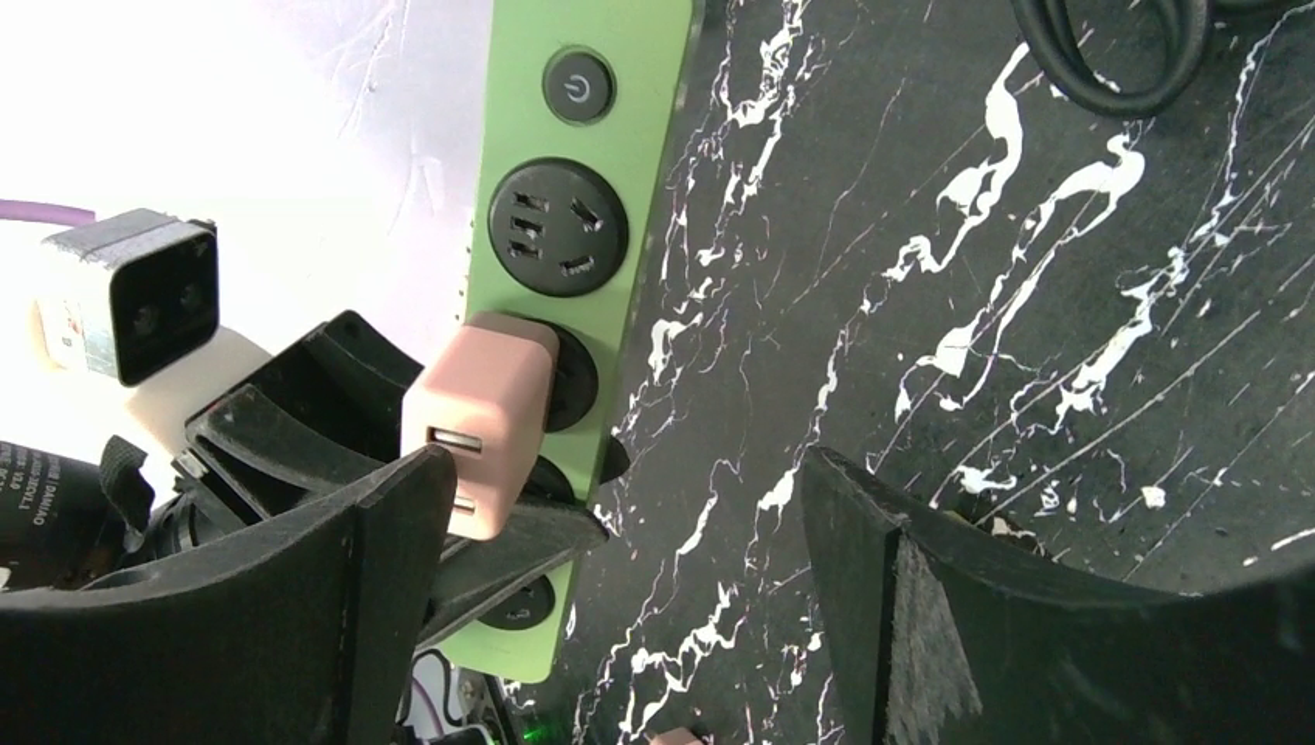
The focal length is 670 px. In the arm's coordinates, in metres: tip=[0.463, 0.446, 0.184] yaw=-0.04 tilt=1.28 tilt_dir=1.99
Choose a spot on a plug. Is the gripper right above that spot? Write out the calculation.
Plug: pixel (481, 419)
Going straight down, the gripper lands at: (996, 465)
Gap right in the picture ≈ -0.023 m
Gap up in the picture ≈ 0.009 m
Picture right, in the arm's axes = (cos(yaw), sin(yaw)) = (cos(-0.04), sin(-0.04)) = (0.999, -0.040)
Picture up, in the arm's axes = (-sin(yaw), cos(yaw)) = (0.040, 0.999)
Move = gap right * picture right + gap up * picture up = -0.023 * (0.999, -0.040) + 0.009 * (0.040, 0.999) = (-0.023, 0.010) m
New position = tip + move = (0.463, 0.446) + (-0.023, 0.010) = (0.440, 0.456) m
Distance to move = sqrt((-0.023)^2 + 0.010^2) = 0.025 m
Lined up (within 0.02 m)? 0.025 >= 0.02, so no
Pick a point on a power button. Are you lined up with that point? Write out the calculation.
Power button: pixel (577, 86)
Going straight down, the gripper lands at: (996, 465)
Gap right in the picture ≈ -0.002 m
Gap up in the picture ≈ 0.087 m
Picture right, in the arm's axes = (cos(yaw), sin(yaw)) = (cos(-0.04), sin(-0.04)) = (0.999, -0.040)
Picture up, in the arm's axes = (-sin(yaw), cos(yaw)) = (0.040, 0.999)
Move = gap right * picture right + gap up * picture up = -0.002 * (0.999, -0.040) + 0.087 * (0.040, 0.999) = (0.001, 0.087) m
New position = tip + move = (0.463, 0.446) + (0.001, 0.087) = (0.464, 0.533) m
Distance to move = sqrt(0.001^2 + 0.087^2) = 0.087 m
Lined up (within 0.02 m)? 0.087 >= 0.02, so no
